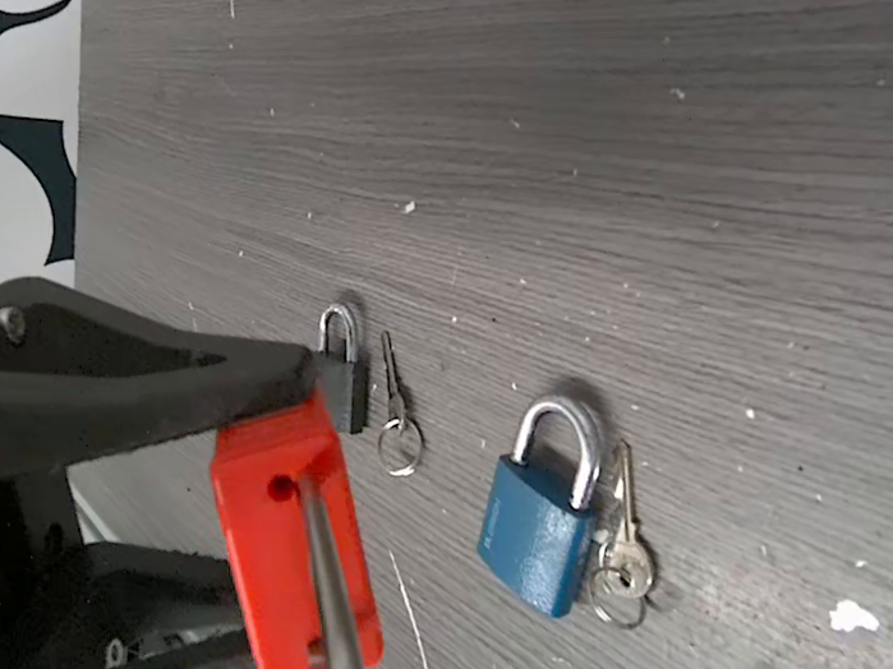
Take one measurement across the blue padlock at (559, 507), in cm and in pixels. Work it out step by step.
Real size ≈ 3.5 cm
Edge pixels: (492, 490), (596, 517)
Apparent size = √((596 - 492)² + (517 - 490)²) = 107 px
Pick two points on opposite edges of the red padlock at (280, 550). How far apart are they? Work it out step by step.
Real size ≈ 2.0 cm
Edge pixels: (230, 562), (360, 532)
Apparent size = √((360 - 230)² + (562 - 532)²) = 133 px
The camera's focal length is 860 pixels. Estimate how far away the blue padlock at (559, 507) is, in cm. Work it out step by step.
Distance from the camera = focal length × real size / apparent size = 860 × 3.5 / 107 = 28.1 cm
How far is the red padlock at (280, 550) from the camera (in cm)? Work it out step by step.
Distance from the camera = focal length × real size / apparent size = 860 × 2.0 / 133 = 12.9 cm
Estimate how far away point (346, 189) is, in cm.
37.4
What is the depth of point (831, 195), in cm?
20.7
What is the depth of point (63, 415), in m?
0.140
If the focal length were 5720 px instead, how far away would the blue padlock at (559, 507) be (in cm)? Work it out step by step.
Distance from the camera = focal length × real size / apparent size = 5720 × 3.5 / 107 = 187.1 cm
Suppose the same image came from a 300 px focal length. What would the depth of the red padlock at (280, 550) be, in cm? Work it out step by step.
Distance from the camera = focal length × real size / apparent size = 300 × 2.0 / 133 = 4.5 cm
